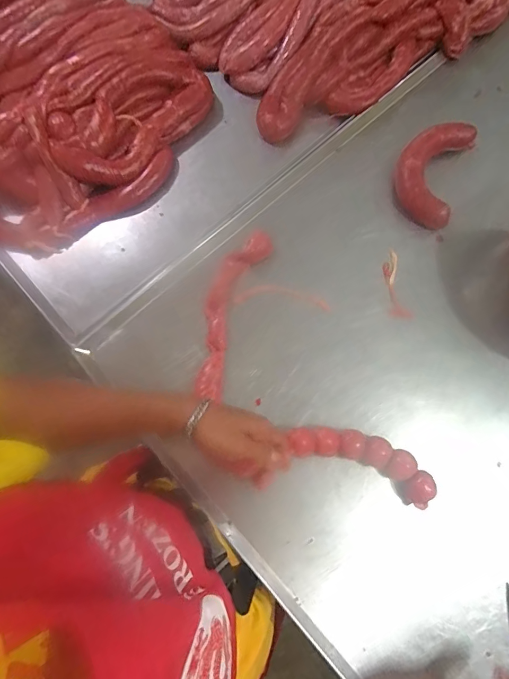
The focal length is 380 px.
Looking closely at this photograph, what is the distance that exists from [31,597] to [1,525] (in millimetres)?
42

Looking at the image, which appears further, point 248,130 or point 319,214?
point 248,130

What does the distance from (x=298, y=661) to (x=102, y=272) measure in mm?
1195

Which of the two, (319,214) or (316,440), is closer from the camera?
(316,440)

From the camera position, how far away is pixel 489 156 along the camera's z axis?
0.602 m

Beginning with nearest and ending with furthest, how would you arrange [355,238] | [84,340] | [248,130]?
[84,340] → [355,238] → [248,130]

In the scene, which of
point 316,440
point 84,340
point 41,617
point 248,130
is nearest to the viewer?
point 41,617

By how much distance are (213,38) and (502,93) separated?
1.681 feet

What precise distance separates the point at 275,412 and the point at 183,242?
29.5cm

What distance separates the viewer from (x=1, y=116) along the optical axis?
0.604 meters

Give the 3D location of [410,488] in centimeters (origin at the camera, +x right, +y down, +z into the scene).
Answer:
(18.7, 17.9, 45.1)

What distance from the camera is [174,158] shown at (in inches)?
24.65

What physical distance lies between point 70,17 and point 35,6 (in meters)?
0.049

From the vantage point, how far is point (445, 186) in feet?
1.897

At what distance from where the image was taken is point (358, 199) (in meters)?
0.593

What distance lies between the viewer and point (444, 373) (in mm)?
512

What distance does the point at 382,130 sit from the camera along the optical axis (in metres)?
0.627

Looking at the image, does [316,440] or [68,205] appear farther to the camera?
[68,205]

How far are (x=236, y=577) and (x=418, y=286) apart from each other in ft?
1.473

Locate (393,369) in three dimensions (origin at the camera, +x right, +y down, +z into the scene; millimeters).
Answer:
(191, 41, 515)

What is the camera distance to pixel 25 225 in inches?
23.80

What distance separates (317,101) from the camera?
0.628m

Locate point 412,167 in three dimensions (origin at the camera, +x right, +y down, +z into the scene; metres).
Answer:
(0.235, -0.255, 0.558)
